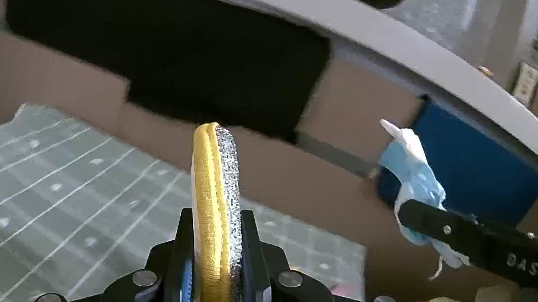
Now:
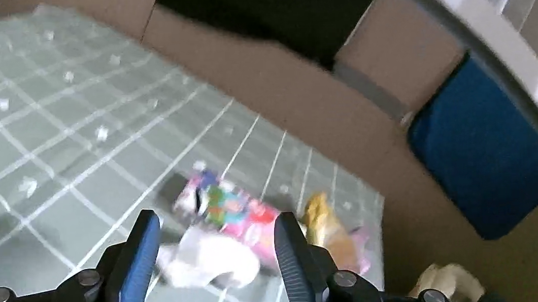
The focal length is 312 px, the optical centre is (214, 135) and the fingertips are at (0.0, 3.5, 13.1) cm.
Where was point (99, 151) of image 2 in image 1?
[91, 258]
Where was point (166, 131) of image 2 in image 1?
[147, 230]
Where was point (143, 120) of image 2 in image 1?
[126, 222]
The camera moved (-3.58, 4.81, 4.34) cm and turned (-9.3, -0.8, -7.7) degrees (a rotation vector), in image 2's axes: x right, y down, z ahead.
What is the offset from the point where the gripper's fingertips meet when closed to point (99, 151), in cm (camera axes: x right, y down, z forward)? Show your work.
Same point in image 1: (91, 258)
Lens distortion: too large to triangulate
Estimated depth ≈ 26.6 cm
Right of the camera ≈ -10.3 cm
Down from the camera ≈ 1.4 cm
Offset = (right, down, depth) - fingertips = (-10.3, 1.4, 26.6) - (0.0, 3.5, 13.1) = (-10.3, -2.1, 13.5) cm
Is that point where the fingertips would close? no
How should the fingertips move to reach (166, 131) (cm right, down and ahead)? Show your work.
Same point in image 1: (147, 230)
Lens distortion: too large to triangulate
Estimated depth ≈ 33.7 cm
Right of the camera = (x - centre x) * depth / focal length = (166 - 214) * 33.7 / 312 = -5.2 cm
Down from the camera = (y - centre y) * depth / focal length = (131 - 135) * 33.7 / 312 = -0.4 cm
Offset = (right, down, depth) - fingertips = (-5.2, -0.4, 33.7) - (0.0, 3.5, 13.1) = (-5.2, -3.9, 20.6) cm
Is that point where the fingertips would close? no
